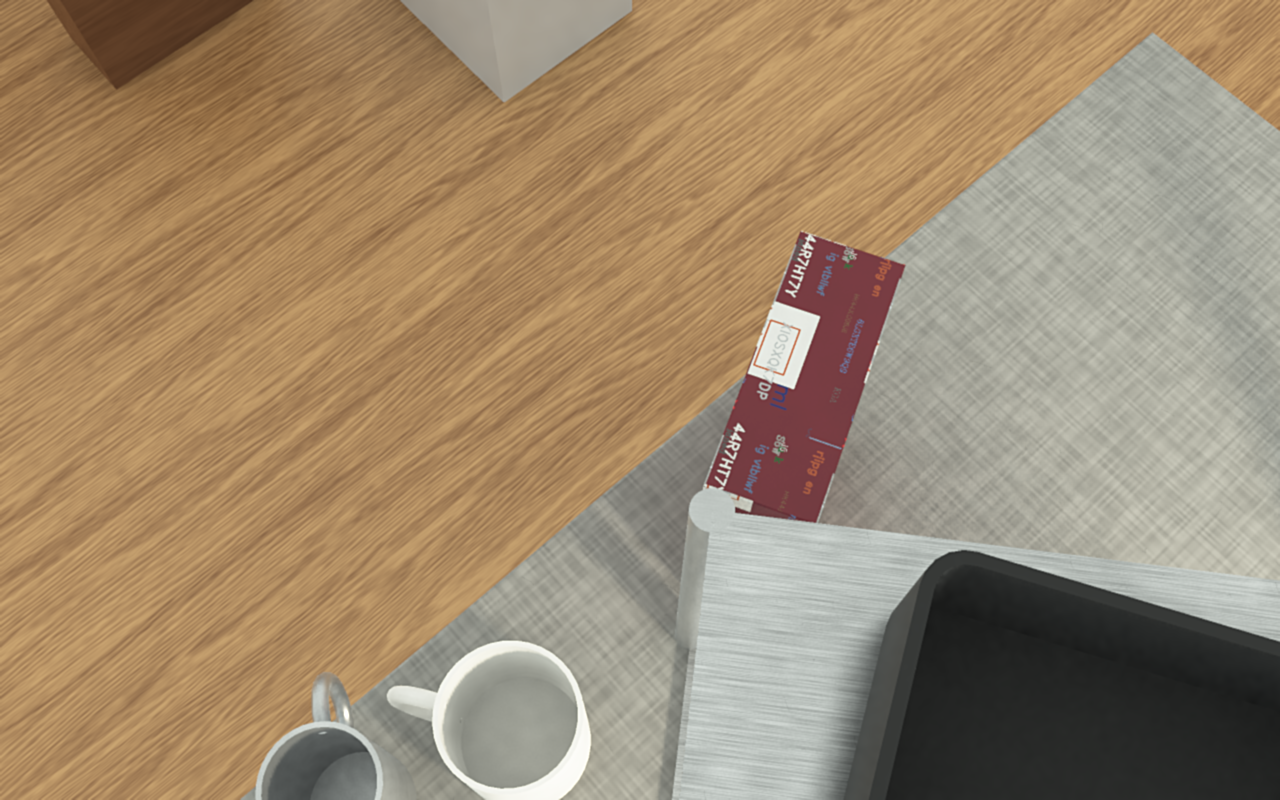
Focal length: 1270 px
Of the mug at 507,722 and the box at 805,380, nearest the camera position is the box.
Point 1254,354 lies at roughly 90.7 centimeters from the camera.
Comparing how far point 299,12 and point 833,430 are from the camera, the nearer is point 833,430.
Weighing point 709,511 against point 504,717 for camera distance, the nearer is point 709,511.
Measured in 3D, the distance from the mug at 507,722 to the box at 805,380 is 30.9 centimeters.
In this photo, of point 897,655 and point 189,451, the more distant one is point 189,451.
The vector from point 189,451 to point 897,655 has a length of 143.9 centimeters.
The straight-line distance between point 504,717 and point 1254,354 is 58.2 centimeters.
